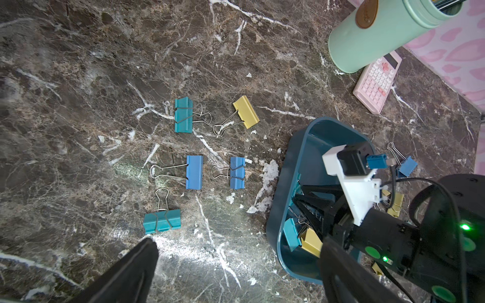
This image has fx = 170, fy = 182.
[request] Farther from the gripper's fingertips: the blue clip @ x=192, y=179 or the yellow binder clip @ x=248, y=116?
[reply] the yellow binder clip
[request] The brown round badge @ x=366, y=14 stays where it is. Does the blue clip @ x=192, y=179 need to move up or down in the image to get there?
[reply] up
[request] I need the brown round badge @ x=366, y=14 at the blue clip @ x=192, y=179. Do I move it left or right in the picture?
[reply] left
[request] Toward which side of the picture must the mint-green cylindrical cup @ x=405, y=18 be pushed to come into line with the gripper?
[reply] left
[request] Up or down: which image direction moves the gripper toward the mint-green cylindrical cup @ x=405, y=18?
[reply] up
